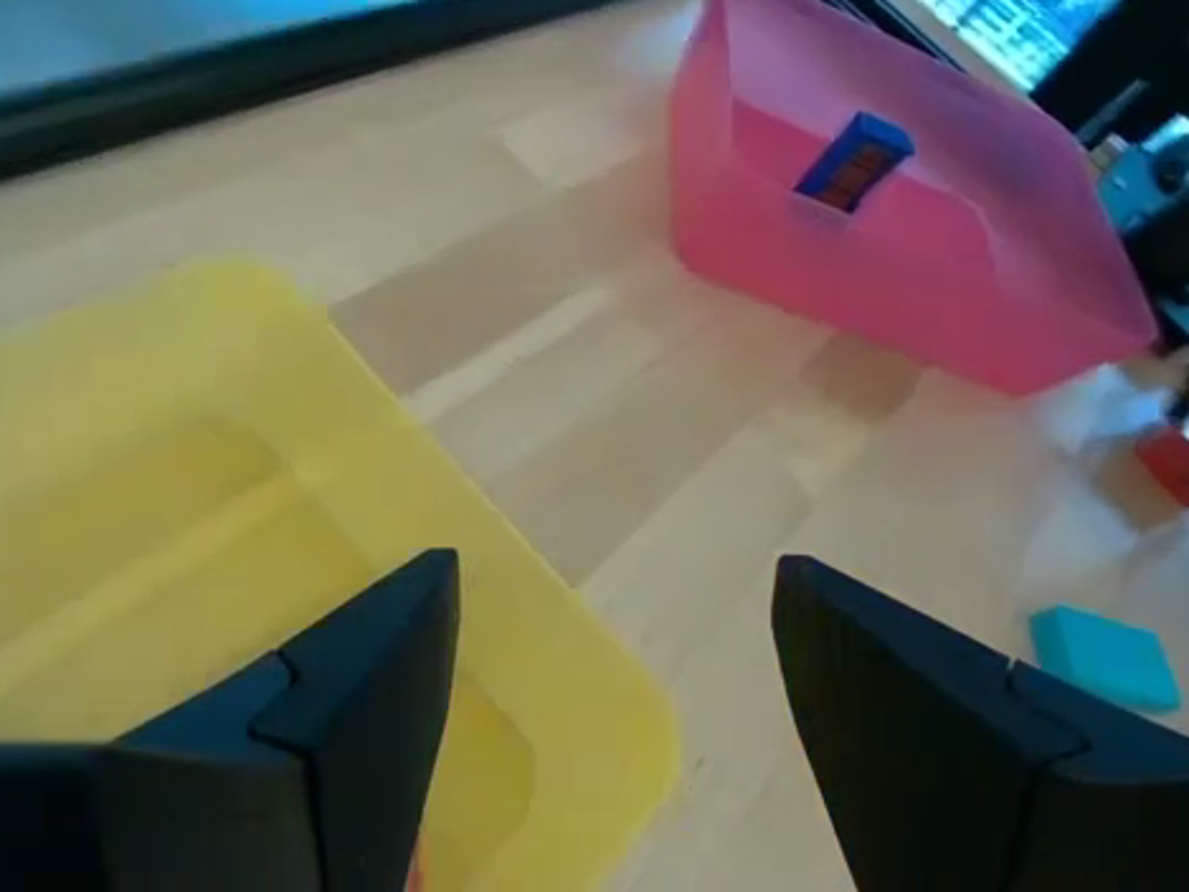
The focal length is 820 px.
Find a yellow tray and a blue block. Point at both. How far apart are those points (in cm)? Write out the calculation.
Yellow tray: pixel (59, 525), depth: about 23.8 cm
Blue block: pixel (1101, 652), depth: about 35.7 cm
Gap across the image: about 39.3 cm
Depth gap = 35.7 - 23.8 = 11.9 cm
Total distance = sqrt(gap across the image^2 + depth gap^2) = sqrt(39.3^2 + 11.9^2) = 41.1 cm
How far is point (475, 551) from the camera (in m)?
0.239
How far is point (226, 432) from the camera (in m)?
0.271
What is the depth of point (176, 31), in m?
0.343
